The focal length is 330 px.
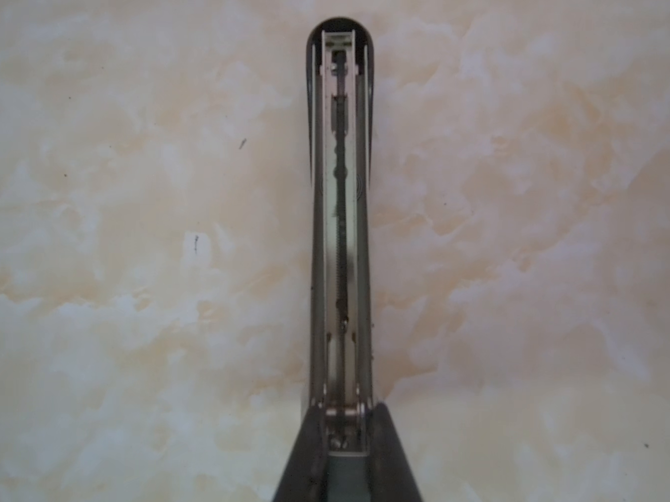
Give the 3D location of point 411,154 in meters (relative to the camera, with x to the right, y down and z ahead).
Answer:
(0.036, -0.042, 0.152)

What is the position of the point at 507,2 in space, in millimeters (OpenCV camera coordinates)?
(87, -118, 161)

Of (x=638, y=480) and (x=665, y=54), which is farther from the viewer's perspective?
(x=665, y=54)

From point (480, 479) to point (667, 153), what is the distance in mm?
159

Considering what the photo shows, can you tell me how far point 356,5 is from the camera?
16.4 cm

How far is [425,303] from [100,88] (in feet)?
0.594

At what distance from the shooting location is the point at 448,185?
0.149 meters

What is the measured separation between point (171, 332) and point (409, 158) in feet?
0.416

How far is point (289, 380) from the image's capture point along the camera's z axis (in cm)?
14.1

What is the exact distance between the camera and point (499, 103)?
15.4 cm

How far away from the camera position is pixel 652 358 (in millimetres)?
137

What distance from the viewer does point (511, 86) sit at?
0.508 feet

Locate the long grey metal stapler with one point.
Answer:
(337, 194)

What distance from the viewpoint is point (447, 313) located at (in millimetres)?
142

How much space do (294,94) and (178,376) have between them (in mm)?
128

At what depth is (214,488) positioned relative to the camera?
0.449 ft
